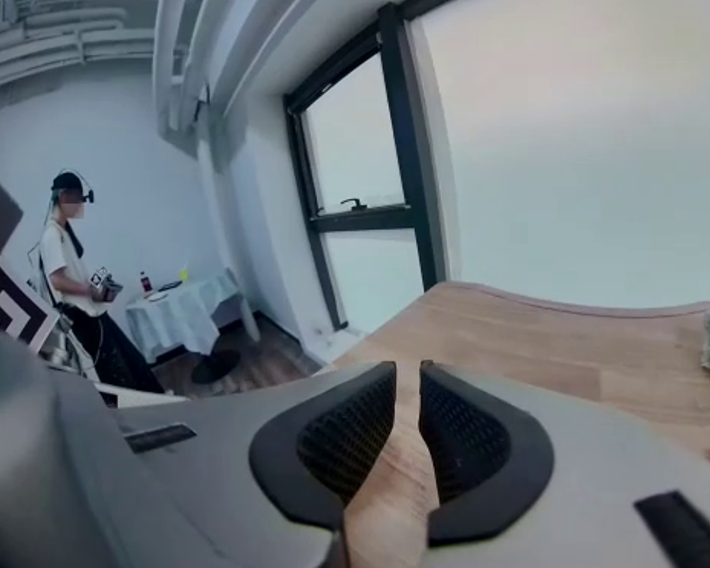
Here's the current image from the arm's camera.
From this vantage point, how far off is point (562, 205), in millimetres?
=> 494 millimetres
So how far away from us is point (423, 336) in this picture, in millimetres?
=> 398 millimetres
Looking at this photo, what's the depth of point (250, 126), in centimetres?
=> 117.7 centimetres
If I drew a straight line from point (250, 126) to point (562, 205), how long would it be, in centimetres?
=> 162.0 centimetres
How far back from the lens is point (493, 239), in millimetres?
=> 724 millimetres
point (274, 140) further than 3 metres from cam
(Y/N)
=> N
